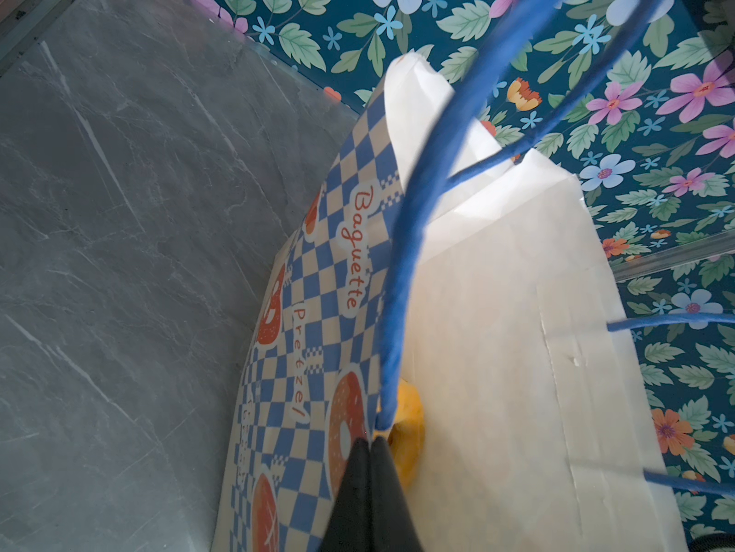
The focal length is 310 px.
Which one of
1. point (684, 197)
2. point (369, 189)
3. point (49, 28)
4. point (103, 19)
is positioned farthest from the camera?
point (684, 197)

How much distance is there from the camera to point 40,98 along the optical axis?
0.30 m

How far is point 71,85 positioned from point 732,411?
1.18m

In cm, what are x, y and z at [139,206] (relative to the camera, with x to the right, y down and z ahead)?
(-22.9, -6.6, 31.5)

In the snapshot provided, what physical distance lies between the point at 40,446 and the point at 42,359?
6.1 cm

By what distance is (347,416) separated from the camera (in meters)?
0.11

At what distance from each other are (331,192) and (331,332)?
2.39 inches

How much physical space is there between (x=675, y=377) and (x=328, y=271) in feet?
3.13

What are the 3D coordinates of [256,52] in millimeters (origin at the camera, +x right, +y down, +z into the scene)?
(-163, -307, 456)

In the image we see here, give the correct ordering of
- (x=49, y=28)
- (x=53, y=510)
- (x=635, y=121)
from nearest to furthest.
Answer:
(x=53, y=510)
(x=49, y=28)
(x=635, y=121)

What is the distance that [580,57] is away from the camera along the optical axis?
429mm

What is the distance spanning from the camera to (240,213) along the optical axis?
367 millimetres

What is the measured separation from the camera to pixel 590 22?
0.40 meters

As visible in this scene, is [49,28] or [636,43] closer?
[49,28]

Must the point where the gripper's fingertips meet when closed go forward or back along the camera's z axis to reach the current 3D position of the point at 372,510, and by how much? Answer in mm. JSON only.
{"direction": "back", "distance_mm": 28}

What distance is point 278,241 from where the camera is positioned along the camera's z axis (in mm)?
381

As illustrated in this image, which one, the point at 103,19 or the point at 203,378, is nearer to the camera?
the point at 203,378

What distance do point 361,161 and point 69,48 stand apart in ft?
1.34

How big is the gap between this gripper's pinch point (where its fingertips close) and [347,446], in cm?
1.1

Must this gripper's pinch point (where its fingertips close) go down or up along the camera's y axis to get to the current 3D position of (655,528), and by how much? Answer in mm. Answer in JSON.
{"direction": "down", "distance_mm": 68}

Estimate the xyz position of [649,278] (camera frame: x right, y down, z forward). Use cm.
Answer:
(75.5, 0.6, 79.5)

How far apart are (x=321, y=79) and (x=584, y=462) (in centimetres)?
55.9

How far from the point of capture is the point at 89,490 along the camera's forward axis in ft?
0.78

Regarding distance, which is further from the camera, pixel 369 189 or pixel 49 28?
pixel 49 28

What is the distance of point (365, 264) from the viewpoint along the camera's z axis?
0.378 feet

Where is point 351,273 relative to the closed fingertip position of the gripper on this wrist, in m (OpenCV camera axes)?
(-0.008, -0.052, 0.029)

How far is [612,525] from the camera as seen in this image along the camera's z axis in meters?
0.16
